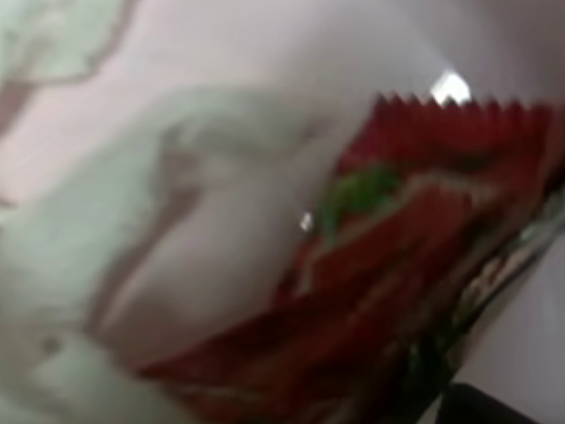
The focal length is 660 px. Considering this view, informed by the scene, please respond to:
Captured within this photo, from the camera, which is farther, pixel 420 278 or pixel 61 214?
pixel 61 214

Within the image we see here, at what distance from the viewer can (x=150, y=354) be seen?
12.2cm

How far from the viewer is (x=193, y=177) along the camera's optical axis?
0.400ft

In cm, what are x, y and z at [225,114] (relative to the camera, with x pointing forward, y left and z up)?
(12.1, 1.1, 1.8)

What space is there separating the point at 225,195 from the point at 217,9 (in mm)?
35

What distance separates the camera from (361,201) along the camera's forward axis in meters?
0.11

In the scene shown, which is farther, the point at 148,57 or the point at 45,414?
the point at 148,57

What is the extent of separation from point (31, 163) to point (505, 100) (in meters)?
0.09

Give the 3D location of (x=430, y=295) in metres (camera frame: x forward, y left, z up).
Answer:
(0.100, -0.020, -0.012)

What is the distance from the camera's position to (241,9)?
120 millimetres

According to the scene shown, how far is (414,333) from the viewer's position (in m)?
0.10

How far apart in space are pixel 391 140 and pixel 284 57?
0.03 metres

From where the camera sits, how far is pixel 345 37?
0.388ft

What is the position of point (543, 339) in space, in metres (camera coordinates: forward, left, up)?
(0.120, -0.041, -0.021)

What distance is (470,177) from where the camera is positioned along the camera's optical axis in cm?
10.4

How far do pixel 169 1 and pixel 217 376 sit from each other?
69 mm

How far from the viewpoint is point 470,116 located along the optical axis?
0.359 ft

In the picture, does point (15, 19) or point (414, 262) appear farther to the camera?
point (15, 19)

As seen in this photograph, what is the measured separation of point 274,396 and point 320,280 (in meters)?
0.02

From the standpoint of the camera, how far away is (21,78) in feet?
0.40

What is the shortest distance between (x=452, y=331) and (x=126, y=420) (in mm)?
51
